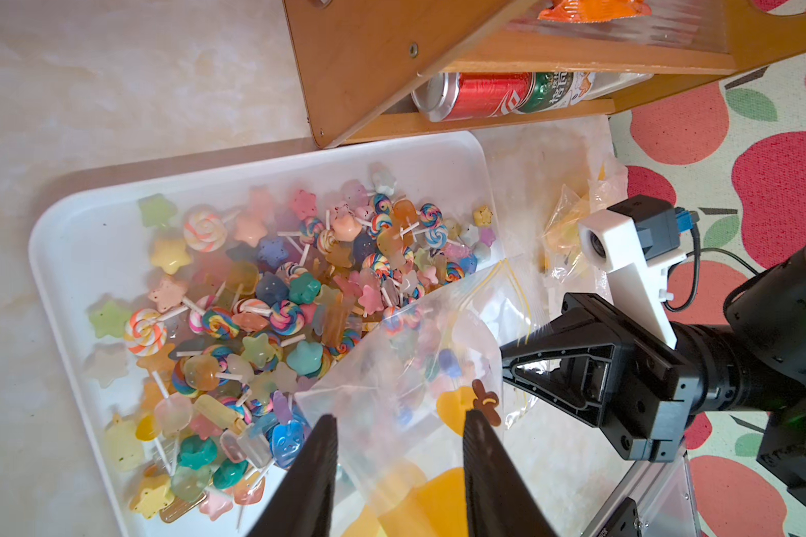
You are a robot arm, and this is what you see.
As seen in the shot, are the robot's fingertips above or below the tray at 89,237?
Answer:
below
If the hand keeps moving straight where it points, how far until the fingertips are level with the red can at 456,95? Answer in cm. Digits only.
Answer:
24.4
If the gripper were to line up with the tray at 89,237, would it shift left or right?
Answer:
left
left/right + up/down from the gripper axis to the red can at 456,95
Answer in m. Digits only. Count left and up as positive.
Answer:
-0.053, 0.056
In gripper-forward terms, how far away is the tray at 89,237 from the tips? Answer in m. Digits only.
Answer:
0.132
